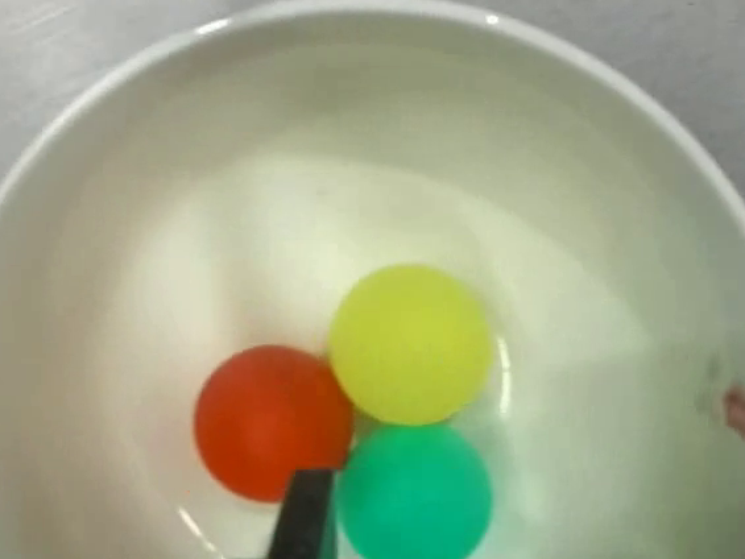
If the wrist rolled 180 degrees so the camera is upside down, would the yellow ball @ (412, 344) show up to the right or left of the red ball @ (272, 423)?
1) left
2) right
1
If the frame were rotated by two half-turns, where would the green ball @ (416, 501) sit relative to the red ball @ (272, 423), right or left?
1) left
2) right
2
